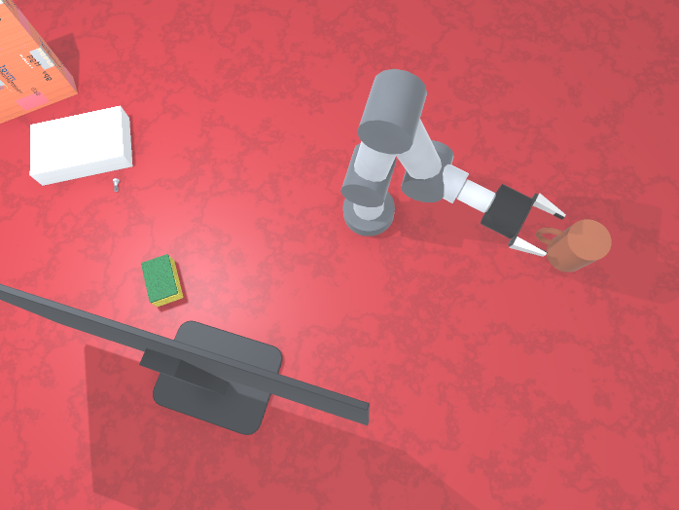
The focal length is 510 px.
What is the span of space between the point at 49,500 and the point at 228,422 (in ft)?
1.152

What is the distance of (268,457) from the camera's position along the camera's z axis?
0.928 metres

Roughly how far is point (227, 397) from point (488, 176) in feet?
2.297

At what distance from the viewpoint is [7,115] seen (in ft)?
3.972

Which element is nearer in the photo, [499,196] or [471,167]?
[499,196]

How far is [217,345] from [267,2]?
88.2 centimetres

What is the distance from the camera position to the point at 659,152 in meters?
1.103

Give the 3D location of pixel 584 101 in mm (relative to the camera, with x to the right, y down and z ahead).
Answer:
(543, -340, 1157)

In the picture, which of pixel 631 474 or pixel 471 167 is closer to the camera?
pixel 631 474

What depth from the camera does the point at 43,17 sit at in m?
1.339

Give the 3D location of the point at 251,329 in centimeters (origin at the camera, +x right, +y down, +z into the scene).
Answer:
(-17.5, 14.8, 101.3)

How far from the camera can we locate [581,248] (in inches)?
34.98

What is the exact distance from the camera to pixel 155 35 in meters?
1.295

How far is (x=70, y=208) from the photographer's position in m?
1.131

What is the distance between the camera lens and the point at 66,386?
0.992 m

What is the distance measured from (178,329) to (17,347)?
33.7cm

